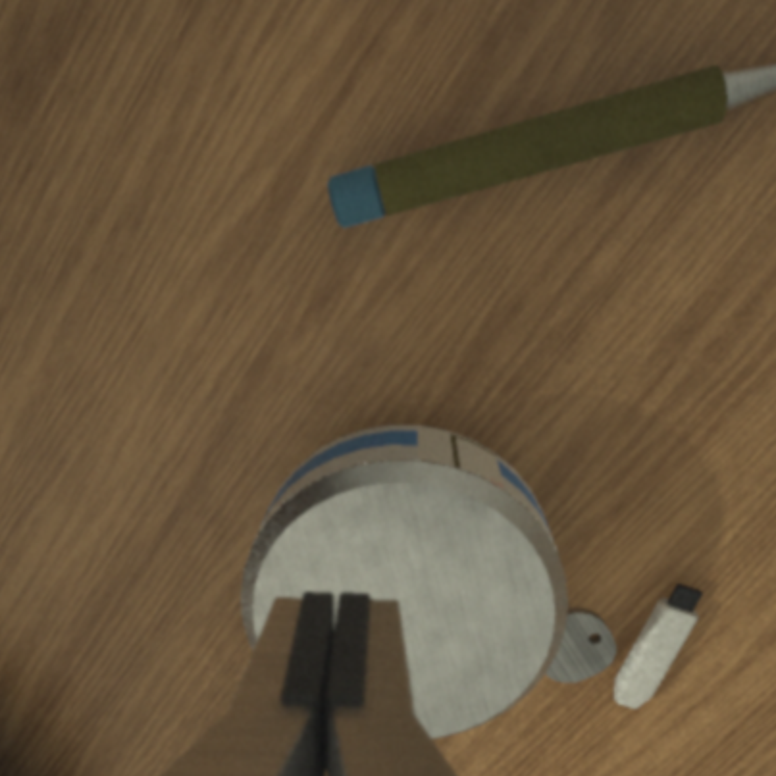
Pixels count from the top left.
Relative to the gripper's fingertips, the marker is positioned 1.9 in right, 3.3 in up and 2.9 in forward.
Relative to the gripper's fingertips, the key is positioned 2.7 in right, 2.3 in down and 3.2 in forward.
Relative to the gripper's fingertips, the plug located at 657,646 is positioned 3.5 in right, 2.2 in down and 3.1 in forward.
